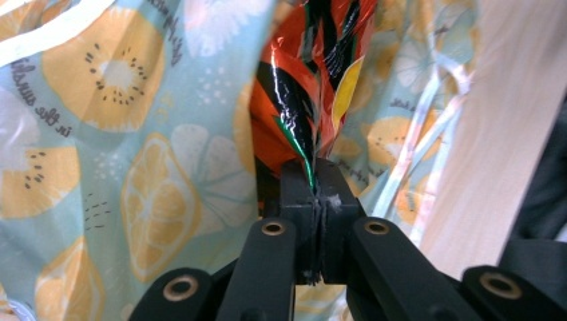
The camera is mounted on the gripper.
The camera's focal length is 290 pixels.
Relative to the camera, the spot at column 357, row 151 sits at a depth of 0.212 meters.
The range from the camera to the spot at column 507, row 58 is 0.280 meters.
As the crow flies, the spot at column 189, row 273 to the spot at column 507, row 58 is 0.346 meters.
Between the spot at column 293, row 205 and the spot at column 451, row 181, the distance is 0.196 meters.
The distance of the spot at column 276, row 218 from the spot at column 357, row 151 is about 0.149 meters.
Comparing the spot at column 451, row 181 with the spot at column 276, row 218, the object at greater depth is the spot at column 451, row 181.
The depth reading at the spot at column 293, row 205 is 0.080 meters.
